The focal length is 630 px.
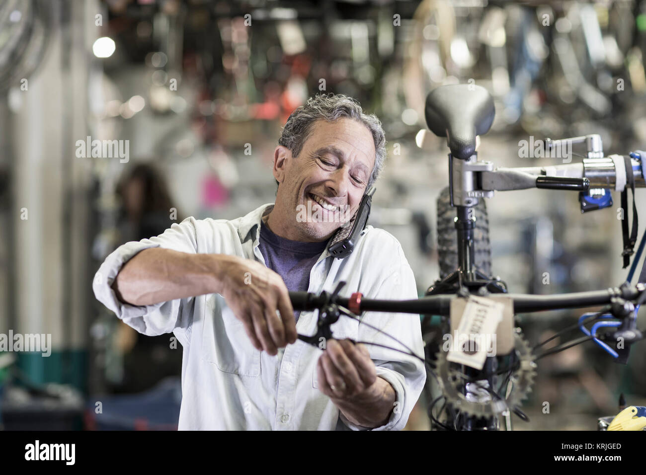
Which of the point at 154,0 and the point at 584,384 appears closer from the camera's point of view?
the point at 154,0

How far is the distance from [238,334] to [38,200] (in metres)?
2.35

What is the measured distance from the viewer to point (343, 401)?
916mm

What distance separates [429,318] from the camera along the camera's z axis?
1083 millimetres

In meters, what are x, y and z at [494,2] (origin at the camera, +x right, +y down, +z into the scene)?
(0.82, -1.12, 2.98)

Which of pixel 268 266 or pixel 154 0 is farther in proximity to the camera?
pixel 154 0

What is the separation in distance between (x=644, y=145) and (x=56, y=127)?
9.56 feet

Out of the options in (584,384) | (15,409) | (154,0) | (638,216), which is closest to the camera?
(638,216)

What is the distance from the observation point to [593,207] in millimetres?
1022

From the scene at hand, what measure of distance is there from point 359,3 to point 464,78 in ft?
2.35

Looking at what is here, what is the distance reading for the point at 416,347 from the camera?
1.06 m

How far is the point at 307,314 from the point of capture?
963mm

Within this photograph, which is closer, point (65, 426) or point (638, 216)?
point (638, 216)

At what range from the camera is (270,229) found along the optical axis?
3.78ft

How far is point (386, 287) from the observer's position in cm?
111

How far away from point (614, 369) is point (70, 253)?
10.5ft

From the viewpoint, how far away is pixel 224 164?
3838 mm

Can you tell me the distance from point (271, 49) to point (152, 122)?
3.24ft

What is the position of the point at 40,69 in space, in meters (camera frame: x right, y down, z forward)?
(-1.36, -0.81, 3.02)

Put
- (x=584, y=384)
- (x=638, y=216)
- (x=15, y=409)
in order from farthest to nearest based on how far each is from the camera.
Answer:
1. (x=584, y=384)
2. (x=15, y=409)
3. (x=638, y=216)

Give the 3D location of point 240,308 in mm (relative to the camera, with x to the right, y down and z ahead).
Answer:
(-113, 98, 858)

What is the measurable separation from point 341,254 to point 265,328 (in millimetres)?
280

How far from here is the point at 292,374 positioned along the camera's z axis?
1.05 meters
